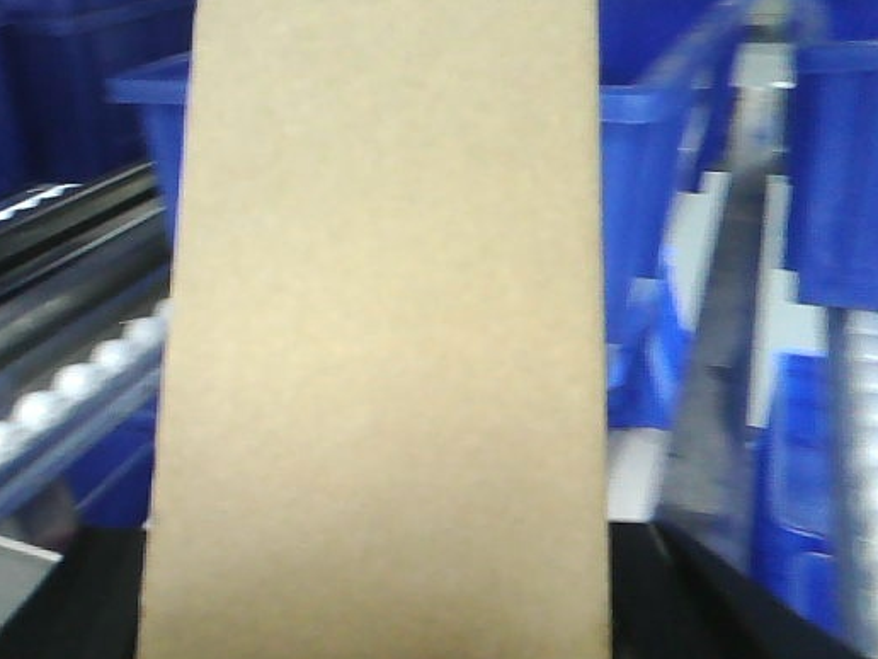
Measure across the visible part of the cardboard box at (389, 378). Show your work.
True span ~ 4.6 cm
Edges: (164, 378), (604, 378)
Span in the image = 604 - 164 = 440 px
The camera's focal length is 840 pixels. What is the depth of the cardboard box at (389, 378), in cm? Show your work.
Distance = focal length * true span / span in the image = 840 * 4.6 / 440 = 8.8 cm
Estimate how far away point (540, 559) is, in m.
0.09
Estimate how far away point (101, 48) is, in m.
0.81
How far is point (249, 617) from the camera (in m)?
0.08
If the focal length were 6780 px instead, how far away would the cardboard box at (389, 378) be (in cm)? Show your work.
Distance = focal length * true span / span in the image = 6780 * 4.6 / 440 = 70.9 cm
